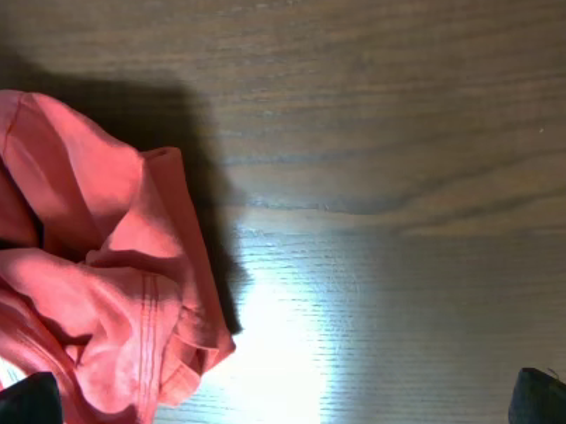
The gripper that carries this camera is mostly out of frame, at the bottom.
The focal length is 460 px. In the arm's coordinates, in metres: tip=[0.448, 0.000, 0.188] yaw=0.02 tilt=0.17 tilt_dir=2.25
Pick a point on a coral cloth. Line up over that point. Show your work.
Coral cloth: at (35, 242)
Spot straight below the gripper: (318, 205)
Error right in the picture: about -0.162 m
Error up in the picture: about -0.017 m
Picture right, in the arm's axes = (cos(yaw), sin(yaw)) = (cos(0.02), sin(0.02)) = (1.000, 0.020)
Picture up, in the arm's axes = (-sin(yaw), cos(yaw)) = (-0.020, 1.000)
Move = error right * picture right + error up * picture up = -0.162 * (1.000, 0.020) + (-0.017) * (-0.020, 1.000) = (-0.162, -0.020) m
New position = tip + move = (0.448, 0.000) + (-0.162, -0.020) = (0.286, -0.020) m
Length of the move = sqrt((-0.162)^2 + (-0.020)^2) = 0.163 m
Already lined up (within 0.02 m)? 0.163 >= 0.02, so no
